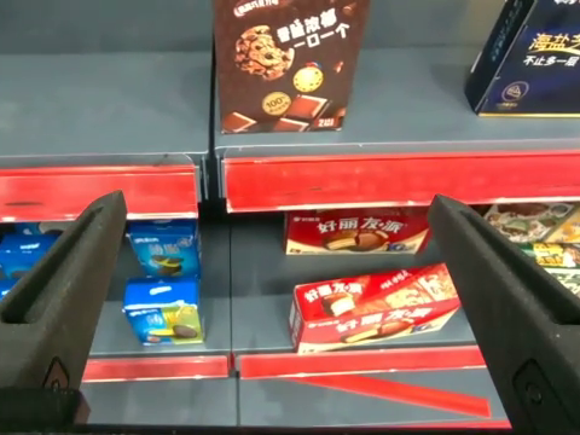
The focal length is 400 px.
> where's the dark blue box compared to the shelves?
it's on the upper shelf, over at the right side.
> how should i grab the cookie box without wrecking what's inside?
grip its sides gently, don't squeeze
> How far is the brown cookie box at 283,61 from me, looking through this camera? (Unit: metres) Answer in JSON.
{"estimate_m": 0.252}
> If I'm looking through this camera, how far away is the spot at 226,105? (Unit: metres) Answer in JSON.
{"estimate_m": 0.276}
> What is the depth value of the spot at 71,272? (Unit: metres) Answer in JSON.
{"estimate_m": 0.085}
> please estimate depth for the spot at 574,98
(Unit: metres) Answer in JSON.
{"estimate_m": 0.317}
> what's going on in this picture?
a gripper is reaching toward grey store shelves with red edge strips, stocked with boxed and packaged snacks.
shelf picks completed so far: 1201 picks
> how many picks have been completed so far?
1201 picks
